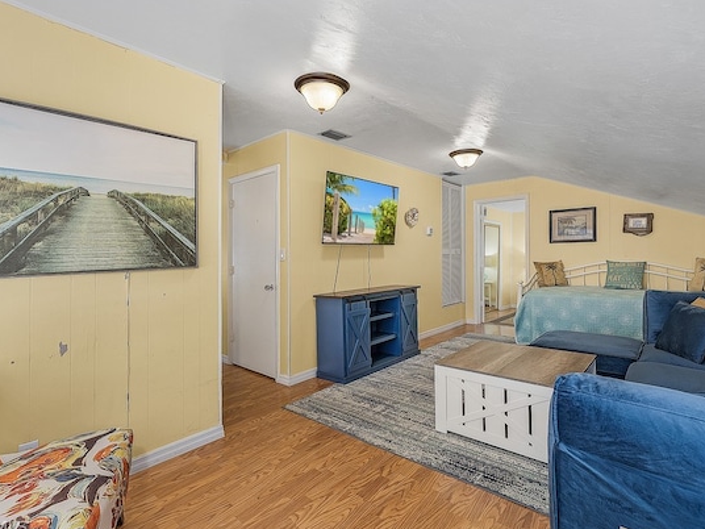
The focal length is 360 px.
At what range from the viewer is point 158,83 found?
7.38 feet

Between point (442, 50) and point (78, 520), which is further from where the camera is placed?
point (442, 50)

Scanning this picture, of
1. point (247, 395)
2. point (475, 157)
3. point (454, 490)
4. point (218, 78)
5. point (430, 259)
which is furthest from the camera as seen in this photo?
point (430, 259)

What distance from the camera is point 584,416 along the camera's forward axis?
3.33ft

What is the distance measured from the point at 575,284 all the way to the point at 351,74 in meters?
4.80

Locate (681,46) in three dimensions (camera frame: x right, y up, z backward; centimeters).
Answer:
(116, 76, -125)

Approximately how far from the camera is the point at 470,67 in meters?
1.87

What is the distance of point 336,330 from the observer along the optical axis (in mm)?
3654

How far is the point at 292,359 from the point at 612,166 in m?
3.51

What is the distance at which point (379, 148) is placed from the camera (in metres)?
4.21

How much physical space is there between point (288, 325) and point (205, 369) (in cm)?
118

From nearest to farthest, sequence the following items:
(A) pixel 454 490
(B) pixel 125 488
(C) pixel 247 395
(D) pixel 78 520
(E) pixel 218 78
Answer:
(D) pixel 78 520, (B) pixel 125 488, (A) pixel 454 490, (E) pixel 218 78, (C) pixel 247 395

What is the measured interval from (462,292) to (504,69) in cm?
499

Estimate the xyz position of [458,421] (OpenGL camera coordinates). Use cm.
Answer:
(74, -109, -252)

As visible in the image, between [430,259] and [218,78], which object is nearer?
[218,78]

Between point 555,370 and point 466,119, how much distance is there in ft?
6.43

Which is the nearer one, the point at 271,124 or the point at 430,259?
the point at 271,124

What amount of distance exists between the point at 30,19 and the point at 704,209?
615 centimetres

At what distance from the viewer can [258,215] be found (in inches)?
153

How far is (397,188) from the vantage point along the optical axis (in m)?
4.68

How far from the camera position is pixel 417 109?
9.36ft

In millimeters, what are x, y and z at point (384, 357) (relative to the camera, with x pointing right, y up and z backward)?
(380, -1081, -4247)

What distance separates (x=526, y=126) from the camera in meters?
2.70
